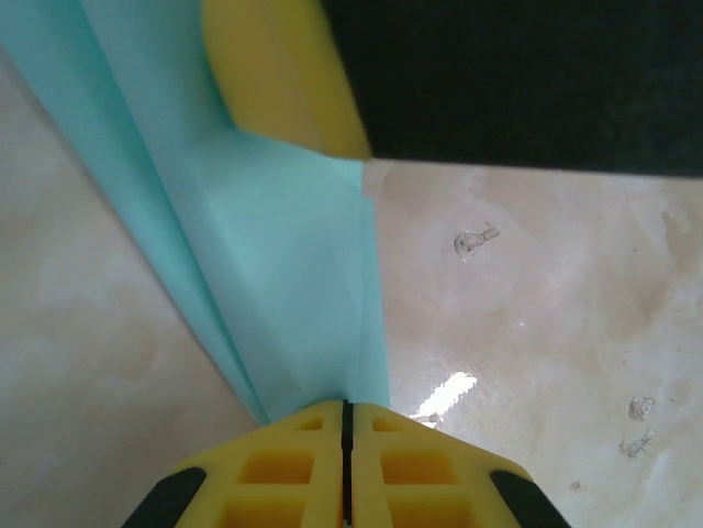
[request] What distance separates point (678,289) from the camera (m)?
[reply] 0.134 meters
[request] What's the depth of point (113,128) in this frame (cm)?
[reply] 8.1 centimeters
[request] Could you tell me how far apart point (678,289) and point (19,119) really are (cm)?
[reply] 17.9 centimeters
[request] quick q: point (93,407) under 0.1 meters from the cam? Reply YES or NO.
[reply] YES
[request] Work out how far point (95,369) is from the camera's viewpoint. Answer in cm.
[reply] 8.3 centimeters
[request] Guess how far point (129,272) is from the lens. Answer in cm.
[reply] 8.7 centimeters
